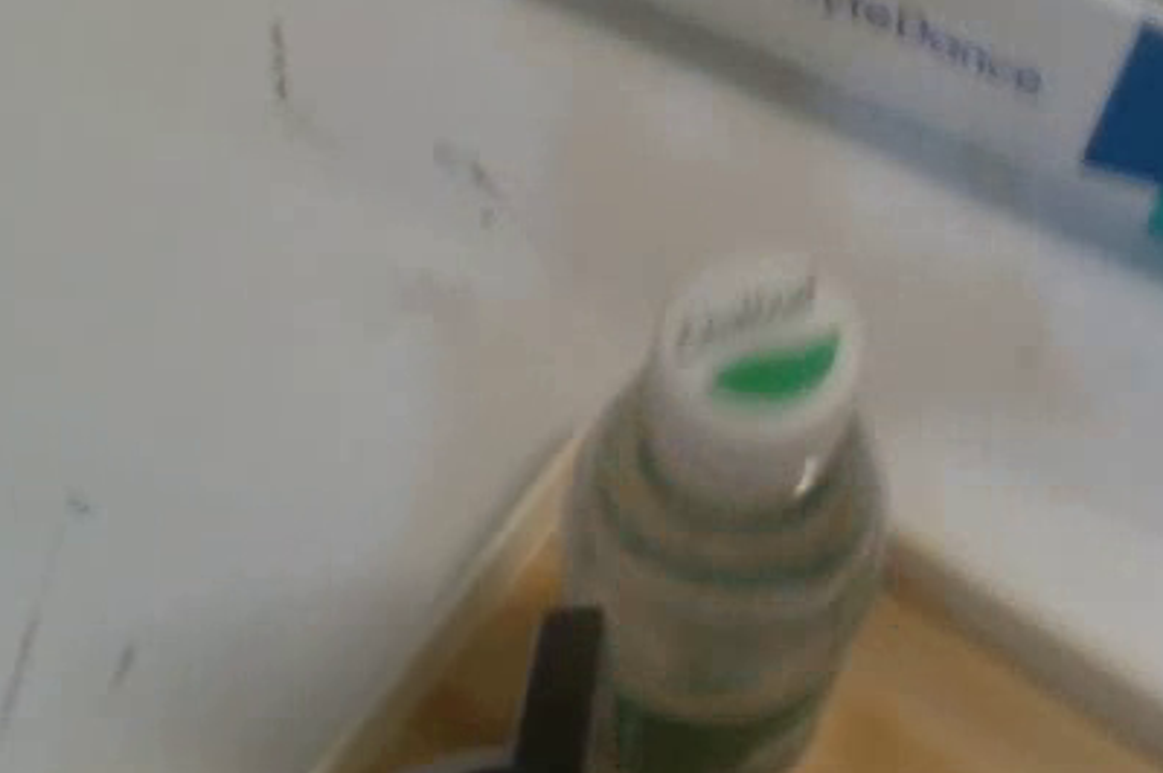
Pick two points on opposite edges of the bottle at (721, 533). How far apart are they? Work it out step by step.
True size ~ 5.5 cm
Endpoints: (568, 533), (885, 533)
Size in the image = 885 - 568 = 317 px
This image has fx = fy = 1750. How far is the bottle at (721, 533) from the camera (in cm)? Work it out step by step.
Distance from the camera = focal length * true size / size in the image = 1750 * 5.5 / 317 = 30.4 cm
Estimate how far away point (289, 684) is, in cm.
43.0
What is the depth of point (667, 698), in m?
0.323
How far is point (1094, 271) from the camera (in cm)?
49.9
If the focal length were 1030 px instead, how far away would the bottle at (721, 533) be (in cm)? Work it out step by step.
Distance from the camera = focal length * true size / size in the image = 1030 * 5.5 / 317 = 17.9 cm
